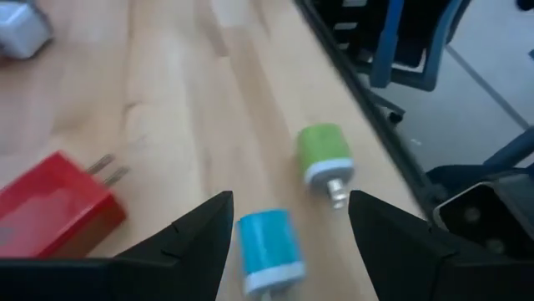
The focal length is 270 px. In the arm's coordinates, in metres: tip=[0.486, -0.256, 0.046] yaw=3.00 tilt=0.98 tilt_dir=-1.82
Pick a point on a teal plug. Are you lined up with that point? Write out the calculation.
Teal plug: at (269, 246)
Going straight down, the gripper lands at: (280, 228)
Error right in the image ≈ -0.006 m
Error up in the image ≈ -0.009 m
Image right, in the arm's axes = (cos(yaw), sin(yaw)) = (cos(3.00), sin(3.00)) = (-0.990, 0.141)
Image up, in the arm's axes = (-sin(yaw), cos(yaw)) = (-0.141, -0.990)
Move = error right * image right + error up * image up = -0.006 * (-0.990, 0.141) + (-0.009) * (-0.141, -0.990) = (0.007, 0.008) m
Target = tip + move = (0.486, -0.256) + (0.007, 0.008) = (0.493, -0.248) m
Length of the move = sqrt(0.007^2 + 0.008^2) = 0.011 m
Lined up (within 0.02 m)? 0.011 < 0.02, so yes
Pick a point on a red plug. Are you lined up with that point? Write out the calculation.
Red plug: at (54, 205)
Going straight down, the gripper lands at: (280, 228)
Error right in the image ≈ -0.108 m
Error up in the image ≈ 0.006 m
Image right, in the arm's axes = (cos(yaw), sin(yaw)) = (cos(3.00), sin(3.00)) = (-0.990, 0.141)
Image up, in the arm's axes = (-sin(yaw), cos(yaw)) = (-0.141, -0.990)
Move = error right * image right + error up * image up = -0.108 * (-0.990, 0.141) + 0.006 * (-0.141, -0.990) = (0.106, -0.021) m
Target = tip + move = (0.486, -0.256) + (0.106, -0.021) = (0.592, -0.277) m
Length of the move = sqrt(0.106^2 + (-0.021)^2) = 0.108 m
Lined up (within 0.02 m)? 0.108 >= 0.02, so no
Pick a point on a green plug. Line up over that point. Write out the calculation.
Green plug: at (324, 159)
Going straight down, the gripper lands at: (280, 228)
Error right in the image ≈ 0.027 m
Error up in the image ≈ 0.042 m
Image right, in the arm's axes = (cos(yaw), sin(yaw)) = (cos(3.00), sin(3.00)) = (-0.990, 0.141)
Image up, in the arm's axes = (-sin(yaw), cos(yaw)) = (-0.141, -0.990)
Move = error right * image right + error up * image up = 0.027 * (-0.990, 0.141) + 0.042 * (-0.141, -0.990) = (-0.033, -0.038) m
Target = tip + move = (0.486, -0.256) + (-0.033, -0.038) = (0.453, -0.294) m
Length of the move = sqrt((-0.033)^2 + (-0.038)^2) = 0.050 m
Lined up already (within 0.02 m)? 0.050 >= 0.02, so no
